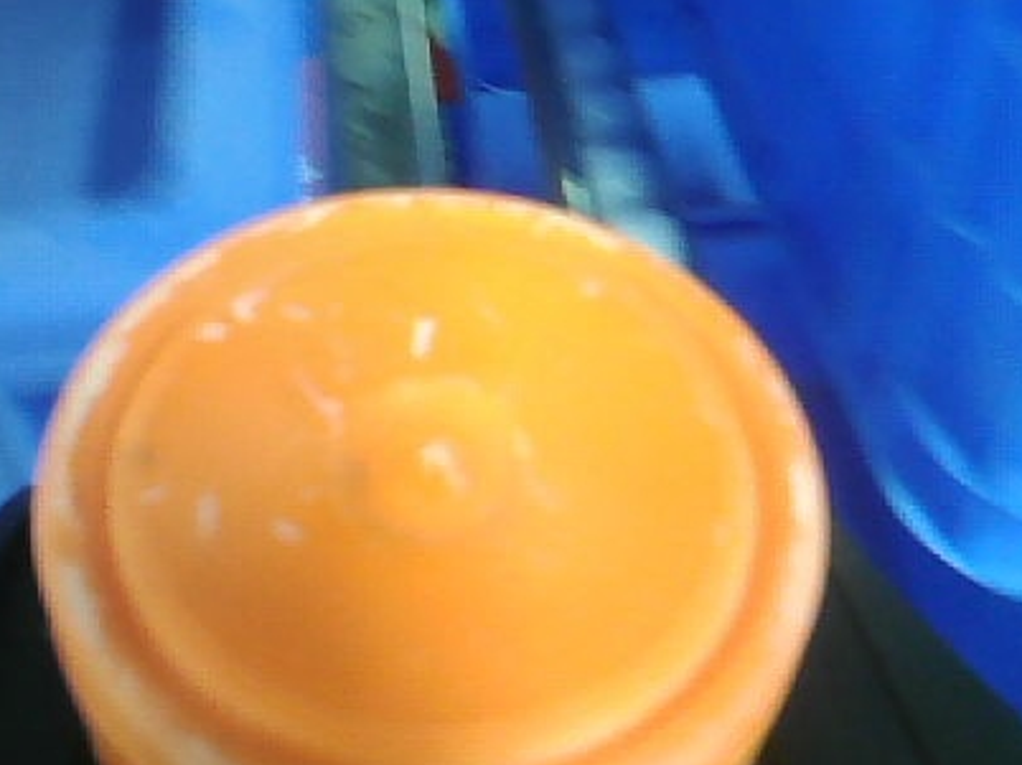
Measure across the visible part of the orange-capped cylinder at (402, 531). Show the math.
Actual span ≈ 4.9 cm
Endpoints: (34, 531), (827, 531)
Apparent span = 827 - 34 = 793 px
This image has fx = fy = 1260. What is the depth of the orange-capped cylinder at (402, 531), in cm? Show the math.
Distance = focal length * actual span / apparent span = 1260 * 4.9 / 793 = 7.8 cm
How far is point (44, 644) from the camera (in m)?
0.088
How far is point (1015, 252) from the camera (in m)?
0.257
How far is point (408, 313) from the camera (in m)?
0.086
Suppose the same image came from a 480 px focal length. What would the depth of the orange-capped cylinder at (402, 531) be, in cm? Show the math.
Distance = focal length * actual span / apparent span = 480 * 4.9 / 793 = 3.0 cm
